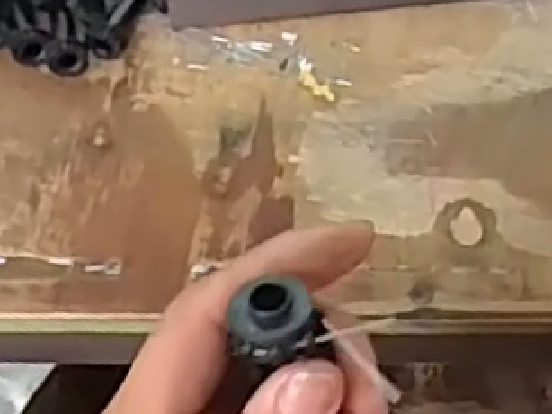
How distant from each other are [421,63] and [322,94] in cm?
4.8

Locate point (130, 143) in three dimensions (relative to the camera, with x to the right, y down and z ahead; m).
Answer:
(-0.062, -0.029, 0.474)

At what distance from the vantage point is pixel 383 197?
44.3 cm

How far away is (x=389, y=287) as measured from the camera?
1.380 ft

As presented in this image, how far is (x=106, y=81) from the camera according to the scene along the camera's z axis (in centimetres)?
49.2

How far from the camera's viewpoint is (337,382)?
0.783 ft

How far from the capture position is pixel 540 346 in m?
1.099

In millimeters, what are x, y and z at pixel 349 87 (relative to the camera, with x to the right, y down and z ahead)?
(34, -55, 472)

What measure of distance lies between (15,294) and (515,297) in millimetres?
203

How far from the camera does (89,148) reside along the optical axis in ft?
1.560

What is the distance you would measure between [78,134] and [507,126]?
0.191m

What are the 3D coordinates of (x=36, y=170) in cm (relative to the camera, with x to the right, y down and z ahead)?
(-10.0, -1.7, 47.3)

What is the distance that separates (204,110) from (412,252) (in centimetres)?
12.0

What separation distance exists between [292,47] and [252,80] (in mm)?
25

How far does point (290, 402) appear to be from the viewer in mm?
238

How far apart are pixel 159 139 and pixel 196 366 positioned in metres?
0.241

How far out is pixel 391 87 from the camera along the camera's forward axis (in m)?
0.470

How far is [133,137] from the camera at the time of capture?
476mm
